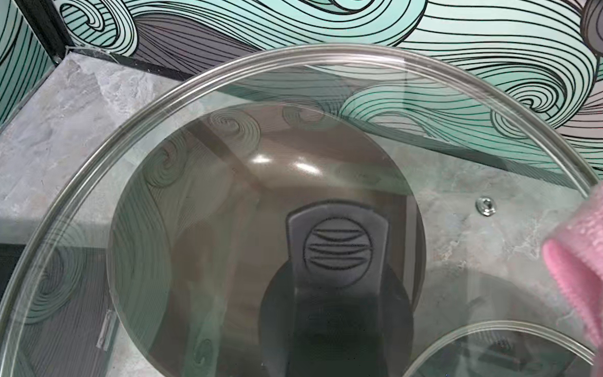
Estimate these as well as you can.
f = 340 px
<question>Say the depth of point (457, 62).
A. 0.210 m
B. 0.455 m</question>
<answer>B</answer>
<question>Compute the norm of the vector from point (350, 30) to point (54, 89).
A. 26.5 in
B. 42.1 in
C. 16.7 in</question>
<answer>C</answer>
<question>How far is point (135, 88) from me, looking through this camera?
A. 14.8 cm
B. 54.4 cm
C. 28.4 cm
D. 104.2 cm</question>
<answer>B</answer>
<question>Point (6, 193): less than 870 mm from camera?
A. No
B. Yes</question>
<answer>B</answer>
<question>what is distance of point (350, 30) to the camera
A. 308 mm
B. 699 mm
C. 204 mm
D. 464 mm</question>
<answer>D</answer>
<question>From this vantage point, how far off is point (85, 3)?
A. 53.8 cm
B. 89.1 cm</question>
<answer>A</answer>
